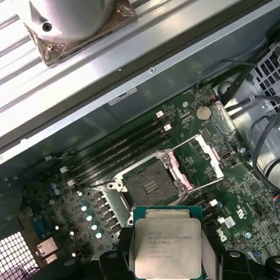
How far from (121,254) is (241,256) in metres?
0.056

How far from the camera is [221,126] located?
0.329 metres

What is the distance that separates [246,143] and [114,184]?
191 millimetres

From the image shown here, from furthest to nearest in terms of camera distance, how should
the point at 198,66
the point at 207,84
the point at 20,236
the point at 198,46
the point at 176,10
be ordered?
the point at 176,10, the point at 207,84, the point at 20,236, the point at 198,66, the point at 198,46

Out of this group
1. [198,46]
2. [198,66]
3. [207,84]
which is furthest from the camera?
[207,84]

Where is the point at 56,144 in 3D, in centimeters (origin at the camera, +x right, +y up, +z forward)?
(-9.2, -0.5, 27.5)

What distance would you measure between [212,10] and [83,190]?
0.332 meters

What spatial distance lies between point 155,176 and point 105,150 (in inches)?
3.08

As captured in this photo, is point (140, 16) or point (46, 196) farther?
point (140, 16)

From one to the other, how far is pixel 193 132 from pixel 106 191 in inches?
5.67

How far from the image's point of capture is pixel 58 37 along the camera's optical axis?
0.358m

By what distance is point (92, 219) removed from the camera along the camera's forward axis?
33.0cm

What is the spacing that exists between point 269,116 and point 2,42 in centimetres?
42.4

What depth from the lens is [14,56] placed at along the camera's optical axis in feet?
1.278

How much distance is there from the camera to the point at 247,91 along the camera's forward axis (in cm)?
34.9

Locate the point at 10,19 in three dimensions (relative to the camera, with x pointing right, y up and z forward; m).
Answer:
(-0.205, 0.192, 0.397)

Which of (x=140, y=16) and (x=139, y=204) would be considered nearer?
(x=139, y=204)

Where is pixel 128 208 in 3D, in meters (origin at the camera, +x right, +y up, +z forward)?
(-0.015, -0.092, 0.322)

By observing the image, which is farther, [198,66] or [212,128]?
[212,128]

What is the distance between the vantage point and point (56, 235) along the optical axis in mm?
314

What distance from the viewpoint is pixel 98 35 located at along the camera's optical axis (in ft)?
1.221

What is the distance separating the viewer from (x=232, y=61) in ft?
1.004

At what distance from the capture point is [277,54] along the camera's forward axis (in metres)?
0.267
